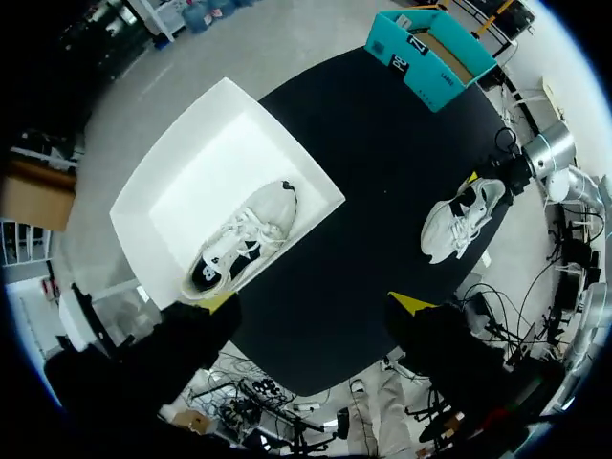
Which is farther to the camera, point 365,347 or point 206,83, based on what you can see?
point 206,83

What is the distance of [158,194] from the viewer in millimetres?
387

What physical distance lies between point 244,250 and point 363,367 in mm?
438

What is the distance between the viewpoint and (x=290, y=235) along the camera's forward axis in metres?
0.408

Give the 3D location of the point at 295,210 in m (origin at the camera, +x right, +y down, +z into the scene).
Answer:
(-0.035, -0.025, 0.413)

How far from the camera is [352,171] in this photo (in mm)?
421

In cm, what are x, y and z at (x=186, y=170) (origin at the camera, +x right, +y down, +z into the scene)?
(-30.0, -12.5, 40.1)

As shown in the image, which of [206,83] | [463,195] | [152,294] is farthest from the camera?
[206,83]

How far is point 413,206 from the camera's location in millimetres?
427

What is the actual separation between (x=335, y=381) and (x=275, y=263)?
376 mm

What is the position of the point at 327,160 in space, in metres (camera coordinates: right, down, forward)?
(0.031, -0.135, 0.418)

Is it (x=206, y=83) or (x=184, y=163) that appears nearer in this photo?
(x=184, y=163)

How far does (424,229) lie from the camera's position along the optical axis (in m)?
0.409

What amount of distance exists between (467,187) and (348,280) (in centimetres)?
38.2

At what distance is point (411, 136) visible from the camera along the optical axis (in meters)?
0.426

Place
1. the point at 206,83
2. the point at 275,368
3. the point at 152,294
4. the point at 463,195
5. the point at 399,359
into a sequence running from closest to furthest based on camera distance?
the point at 152,294 → the point at 463,195 → the point at 275,368 → the point at 399,359 → the point at 206,83

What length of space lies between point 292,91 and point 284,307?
51.0 centimetres

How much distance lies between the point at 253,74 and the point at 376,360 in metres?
1.758

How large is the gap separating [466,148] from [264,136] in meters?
0.558

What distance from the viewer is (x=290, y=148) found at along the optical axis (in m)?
0.336

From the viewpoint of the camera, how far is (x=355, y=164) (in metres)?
0.421

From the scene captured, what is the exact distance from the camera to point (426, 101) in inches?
16.40

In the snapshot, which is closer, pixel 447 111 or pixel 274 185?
pixel 274 185
